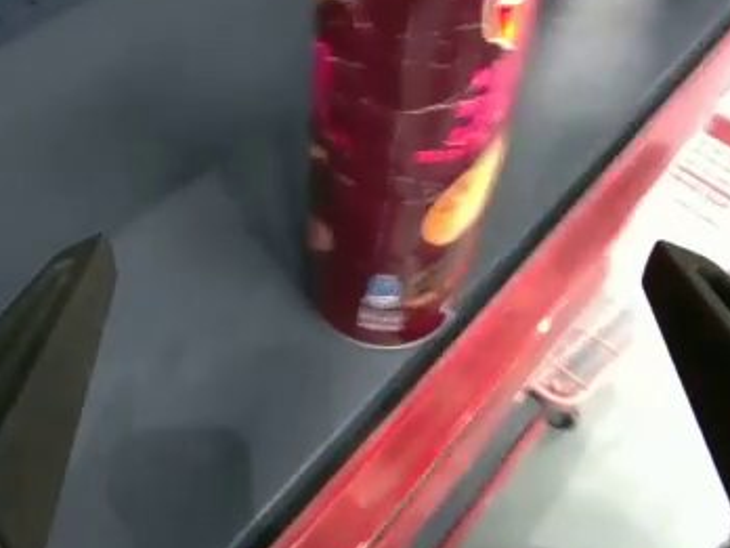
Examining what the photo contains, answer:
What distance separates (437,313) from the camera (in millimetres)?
267

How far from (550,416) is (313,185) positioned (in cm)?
105.7

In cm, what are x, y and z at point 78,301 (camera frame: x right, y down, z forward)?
(-4.5, 0.4, 10.5)

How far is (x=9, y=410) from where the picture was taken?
8.1cm

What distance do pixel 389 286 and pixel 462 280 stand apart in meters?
0.061

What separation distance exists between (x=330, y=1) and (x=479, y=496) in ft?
3.315

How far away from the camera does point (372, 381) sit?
10.41 inches

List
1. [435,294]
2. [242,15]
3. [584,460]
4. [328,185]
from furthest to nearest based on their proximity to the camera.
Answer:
1. [584,460]
2. [242,15]
3. [435,294]
4. [328,185]

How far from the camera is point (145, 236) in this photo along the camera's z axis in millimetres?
298

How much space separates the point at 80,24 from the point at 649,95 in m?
0.312

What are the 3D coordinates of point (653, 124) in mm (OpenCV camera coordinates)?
(148, -76, 363)

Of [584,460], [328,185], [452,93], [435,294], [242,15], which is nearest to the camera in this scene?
[452,93]

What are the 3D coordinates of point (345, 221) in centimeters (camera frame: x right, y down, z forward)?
(-0.7, -1.7, 22.8)

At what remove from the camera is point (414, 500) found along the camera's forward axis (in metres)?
0.276

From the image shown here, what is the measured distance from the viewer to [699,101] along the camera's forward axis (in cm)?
40.0

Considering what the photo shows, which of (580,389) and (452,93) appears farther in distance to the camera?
(580,389)

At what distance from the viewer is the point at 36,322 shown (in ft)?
0.314

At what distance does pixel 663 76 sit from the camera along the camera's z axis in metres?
0.382

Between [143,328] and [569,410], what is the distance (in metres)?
1.109

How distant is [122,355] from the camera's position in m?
0.264

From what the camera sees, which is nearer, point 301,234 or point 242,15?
point 301,234

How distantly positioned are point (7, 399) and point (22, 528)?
0.054 feet

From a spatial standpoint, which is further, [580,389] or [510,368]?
[580,389]
